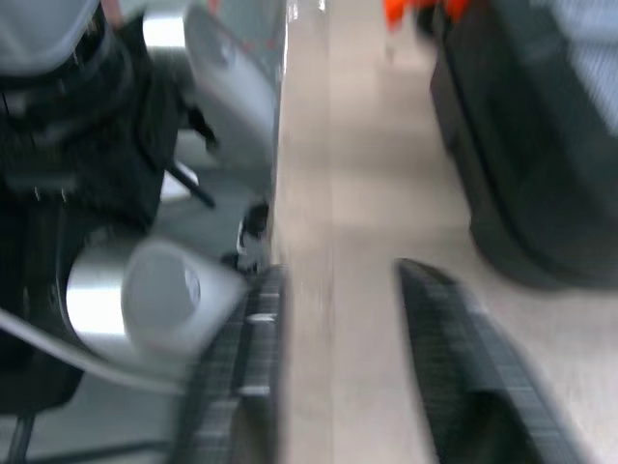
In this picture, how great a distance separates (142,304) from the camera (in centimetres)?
26.0

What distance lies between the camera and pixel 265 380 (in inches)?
2.39

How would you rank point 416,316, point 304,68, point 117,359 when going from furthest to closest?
point 117,359
point 304,68
point 416,316

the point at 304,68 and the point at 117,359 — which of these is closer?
the point at 304,68

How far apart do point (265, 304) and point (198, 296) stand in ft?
0.75

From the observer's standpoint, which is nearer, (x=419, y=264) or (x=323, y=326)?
(x=419, y=264)

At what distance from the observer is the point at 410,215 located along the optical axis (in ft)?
0.52

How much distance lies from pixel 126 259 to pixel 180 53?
0.18 metres

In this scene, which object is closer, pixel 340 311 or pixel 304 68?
pixel 340 311

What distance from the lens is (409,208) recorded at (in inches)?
6.25

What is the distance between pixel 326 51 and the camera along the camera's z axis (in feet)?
0.63

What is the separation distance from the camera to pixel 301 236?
151 millimetres

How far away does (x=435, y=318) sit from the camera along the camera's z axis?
72 mm

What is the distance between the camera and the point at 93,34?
236 millimetres

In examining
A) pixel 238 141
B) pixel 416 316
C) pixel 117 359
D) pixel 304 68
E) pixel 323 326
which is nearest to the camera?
pixel 416 316

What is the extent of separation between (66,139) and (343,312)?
218mm

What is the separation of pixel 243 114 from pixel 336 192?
0.794 feet

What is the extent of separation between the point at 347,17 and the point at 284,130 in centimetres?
8.8

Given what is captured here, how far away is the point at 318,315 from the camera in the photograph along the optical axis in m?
0.14

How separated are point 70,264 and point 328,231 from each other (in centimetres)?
18.7

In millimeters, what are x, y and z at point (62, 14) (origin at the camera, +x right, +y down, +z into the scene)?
(-135, -121, 209)

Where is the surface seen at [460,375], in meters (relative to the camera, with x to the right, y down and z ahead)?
(0.025, 0.023, 0.062)

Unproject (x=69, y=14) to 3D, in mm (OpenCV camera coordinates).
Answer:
(-134, -123, 213)
